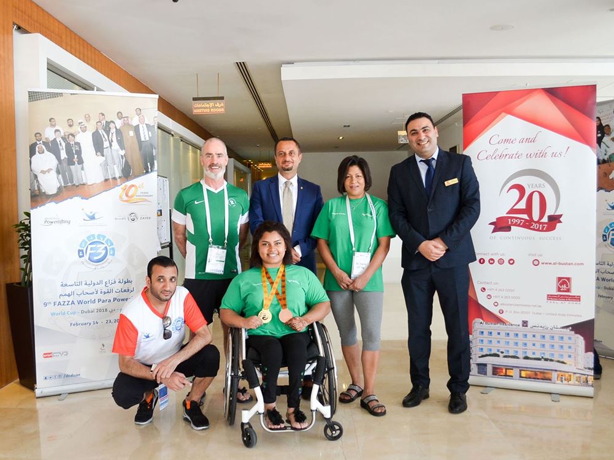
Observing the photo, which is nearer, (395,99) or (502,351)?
(502,351)

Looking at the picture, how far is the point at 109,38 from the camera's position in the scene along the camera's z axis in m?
5.61

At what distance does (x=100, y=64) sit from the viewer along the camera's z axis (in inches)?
239

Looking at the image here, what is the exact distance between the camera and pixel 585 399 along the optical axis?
342cm

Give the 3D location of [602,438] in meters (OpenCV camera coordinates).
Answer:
(1.55, 1.09, 2.81)

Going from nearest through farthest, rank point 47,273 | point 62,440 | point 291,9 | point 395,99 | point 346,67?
point 62,440 < point 47,273 < point 291,9 < point 346,67 < point 395,99

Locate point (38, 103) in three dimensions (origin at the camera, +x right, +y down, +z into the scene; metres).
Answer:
(-1.79, -0.84, 3.47)

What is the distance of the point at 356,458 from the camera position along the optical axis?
2552 millimetres

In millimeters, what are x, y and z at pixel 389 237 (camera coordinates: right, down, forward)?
(505, 46, 3280)

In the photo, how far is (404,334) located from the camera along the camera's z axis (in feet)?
17.3

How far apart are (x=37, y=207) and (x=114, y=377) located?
1.28 meters

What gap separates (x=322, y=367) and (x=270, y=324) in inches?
14.7

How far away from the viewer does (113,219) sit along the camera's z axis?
11.9 ft

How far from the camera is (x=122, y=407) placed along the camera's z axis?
2.89 metres

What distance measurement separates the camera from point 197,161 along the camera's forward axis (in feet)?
36.9

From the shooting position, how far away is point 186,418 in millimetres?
3012

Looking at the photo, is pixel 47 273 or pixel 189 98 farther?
pixel 189 98

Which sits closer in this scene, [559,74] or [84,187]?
[84,187]

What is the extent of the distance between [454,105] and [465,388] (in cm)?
695

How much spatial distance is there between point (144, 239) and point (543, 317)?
2755mm

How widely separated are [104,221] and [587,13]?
4869 mm

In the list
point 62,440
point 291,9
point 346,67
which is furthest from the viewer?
point 346,67

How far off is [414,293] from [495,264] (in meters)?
0.69
